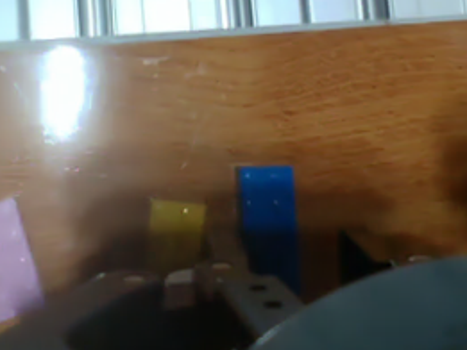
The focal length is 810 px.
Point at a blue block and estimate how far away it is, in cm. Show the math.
Pixel: (271, 238)
Edge pixels: (242, 233), (297, 228)
Span in the image = √((297 - 242)² + (233 - 228)²) = 55 px
True span ≈ 1.6 cm
Depth = focal length × true span / span in the image = 810 × 1.6 / 55 = 23.6 cm
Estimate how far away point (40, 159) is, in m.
0.246
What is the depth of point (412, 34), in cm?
26.1
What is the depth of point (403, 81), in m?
0.259
